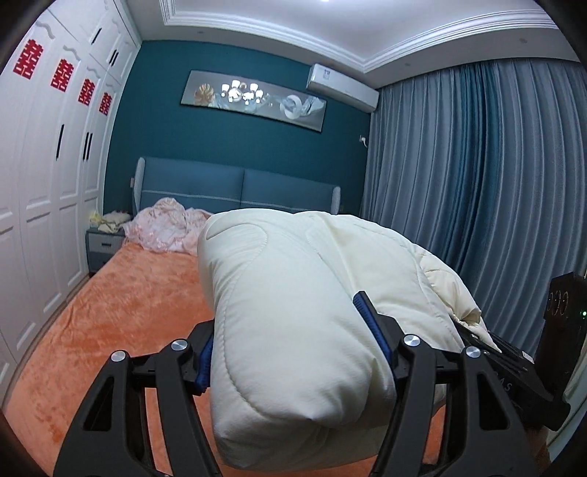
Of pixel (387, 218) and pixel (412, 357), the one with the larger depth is pixel (387, 218).
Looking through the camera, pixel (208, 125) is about 1.8 m away.
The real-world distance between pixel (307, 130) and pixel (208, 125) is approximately 1.0 m.
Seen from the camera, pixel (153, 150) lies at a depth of 1.7 m.
